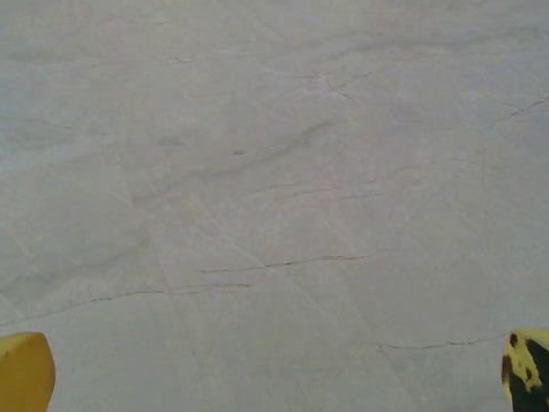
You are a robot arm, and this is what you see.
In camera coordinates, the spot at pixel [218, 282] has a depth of 0.17 metres.
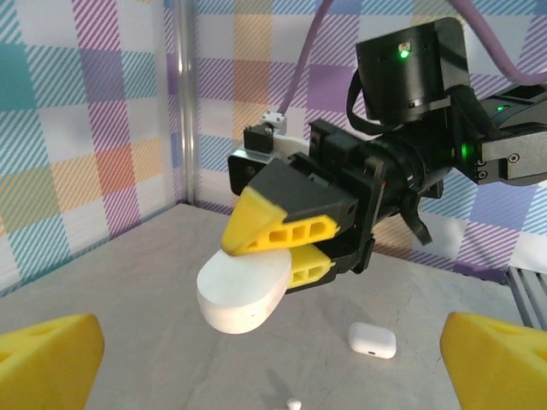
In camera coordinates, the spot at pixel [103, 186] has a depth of 0.65 metres.
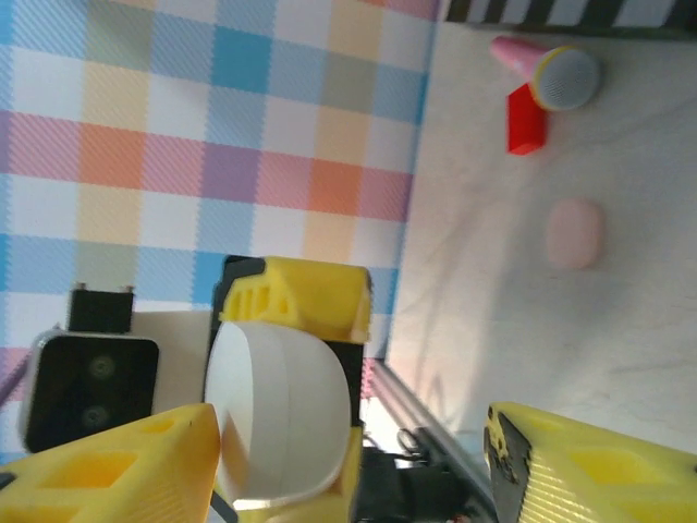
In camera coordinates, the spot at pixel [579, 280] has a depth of 0.37 metres.
